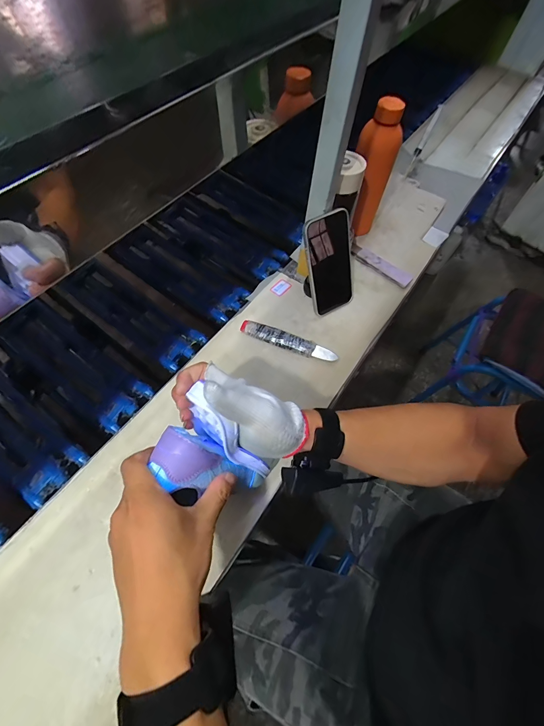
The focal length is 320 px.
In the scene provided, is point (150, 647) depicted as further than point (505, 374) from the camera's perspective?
No

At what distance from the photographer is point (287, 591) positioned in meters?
0.514

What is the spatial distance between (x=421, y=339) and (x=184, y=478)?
1.506 m

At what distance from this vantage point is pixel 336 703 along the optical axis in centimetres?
41.6

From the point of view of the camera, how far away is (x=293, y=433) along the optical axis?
1.060 ft

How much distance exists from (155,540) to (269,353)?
32.8 centimetres

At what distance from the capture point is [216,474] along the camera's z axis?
320mm

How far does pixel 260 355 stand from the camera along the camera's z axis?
0.526 metres

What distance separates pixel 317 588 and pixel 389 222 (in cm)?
70.4

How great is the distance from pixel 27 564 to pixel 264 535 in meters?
0.767

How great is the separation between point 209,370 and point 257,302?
267 millimetres

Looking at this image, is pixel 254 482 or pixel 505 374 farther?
pixel 505 374

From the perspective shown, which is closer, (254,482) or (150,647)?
(150,647)

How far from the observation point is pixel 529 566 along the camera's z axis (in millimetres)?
256

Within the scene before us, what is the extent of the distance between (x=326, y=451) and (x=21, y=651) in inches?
15.41

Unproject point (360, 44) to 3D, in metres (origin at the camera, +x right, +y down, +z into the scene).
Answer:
(0.087, -0.312, 0.312)

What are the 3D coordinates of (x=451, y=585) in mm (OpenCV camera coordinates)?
(167, 207, 296)

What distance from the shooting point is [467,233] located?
176.7cm

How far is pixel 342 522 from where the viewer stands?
1.903 feet

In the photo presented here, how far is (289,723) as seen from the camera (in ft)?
1.427

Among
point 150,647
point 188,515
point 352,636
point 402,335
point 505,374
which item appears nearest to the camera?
point 150,647

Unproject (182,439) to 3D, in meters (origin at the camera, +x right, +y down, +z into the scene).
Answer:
(-0.083, 0.071, 0.297)

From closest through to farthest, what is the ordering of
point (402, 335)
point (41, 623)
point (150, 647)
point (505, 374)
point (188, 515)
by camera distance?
point (150, 647)
point (188, 515)
point (41, 623)
point (505, 374)
point (402, 335)
